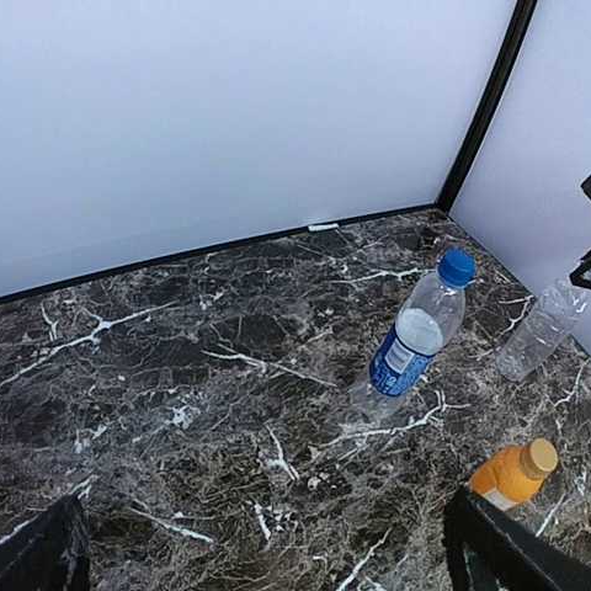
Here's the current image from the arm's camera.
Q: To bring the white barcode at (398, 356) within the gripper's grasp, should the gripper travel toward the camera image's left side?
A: no
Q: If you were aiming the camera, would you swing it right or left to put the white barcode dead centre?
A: right
